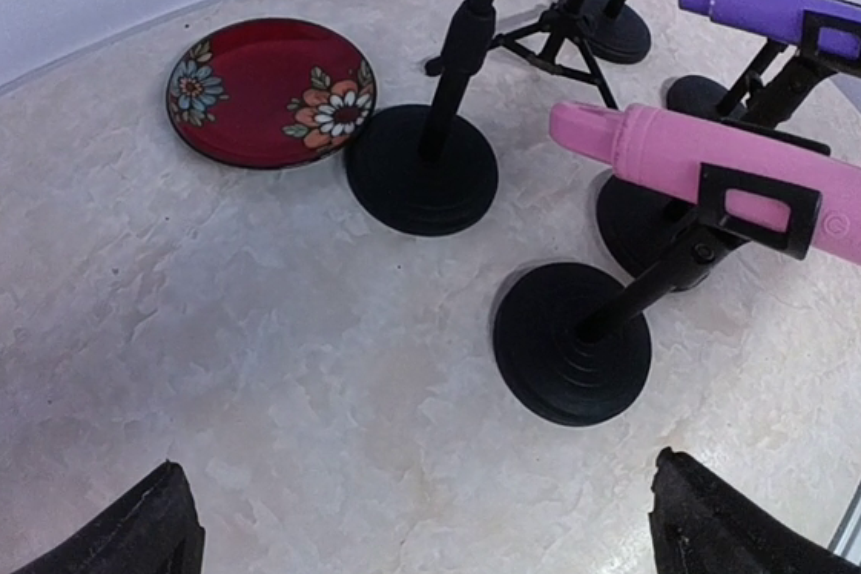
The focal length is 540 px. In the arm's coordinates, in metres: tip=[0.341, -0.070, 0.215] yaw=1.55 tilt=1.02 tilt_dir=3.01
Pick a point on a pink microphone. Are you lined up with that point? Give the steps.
Pink microphone: at (656, 148)
Going straight down, the gripper lands at: (357, 516)
Offset right in the image ~ 0.094 m
Offset up in the image ~ 0.115 m
Image right, in the arm's axes = (cos(yaw), sin(yaw)) = (cos(1.55), sin(1.55)) = (0.021, 1.000)
Image up, in the arm's axes = (-sin(yaw), cos(yaw)) = (-1.000, 0.021)
Move = offset right * image right + offset up * image up = 0.094 * (0.021, 1.000) + 0.115 * (-1.000, 0.021) = (-0.113, 0.096) m
Target = tip + move = (0.341, -0.070) + (-0.113, 0.096) = (0.228, 0.026) m
Distance to move = sqrt((-0.113)**2 + 0.096**2) = 0.148 m
Lined up (within 0.02 m)? 0.148 >= 0.02, so no
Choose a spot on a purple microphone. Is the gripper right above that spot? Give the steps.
Purple microphone: at (765, 9)
Going straight down, the gripper lands at: (357, 516)
Offset right in the image ~ 0.194 m
Offset up in the image ~ 0.215 m
Image right, in the arm's axes = (cos(yaw), sin(yaw)) = (cos(1.55), sin(1.55)) = (0.021, 1.000)
Image up, in the arm's axes = (-sin(yaw), cos(yaw)) = (-1.000, 0.021)
Move = offset right * image right + offset up * image up = 0.194 * (0.021, 1.000) + 0.215 * (-1.000, 0.021) = (-0.211, 0.199) m
Target = tip + move = (0.341, -0.070) + (-0.211, 0.199) = (0.130, 0.129) m
Distance to move = sqrt((-0.211)**2 + 0.199**2) = 0.290 m
Lined up (within 0.02 m)? 0.290 >= 0.02, so no
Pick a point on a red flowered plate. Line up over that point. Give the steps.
Red flowered plate: at (270, 94)
Going straight down, the gripper lands at: (357, 516)
Offset right in the image ~ -0.078 m
Offset up in the image ~ 0.290 m
Image right, in the arm's axes = (cos(yaw), sin(yaw)) = (cos(1.55), sin(1.55)) = (0.021, 1.000)
Image up, in the arm's axes = (-sin(yaw), cos(yaw)) = (-1.000, 0.021)
Move = offset right * image right + offset up * image up = -0.078 * (0.021, 1.000) + 0.290 * (-1.000, 0.021) = (-0.292, -0.072) m
Target = tip + move = (0.341, -0.070) + (-0.292, -0.072) = (0.049, -0.142) m
Distance to move = sqrt((-0.292)**2 + (-0.072)**2) = 0.301 m
Lined up to begin with (within 0.02 m)? 0.301 >= 0.02, so no
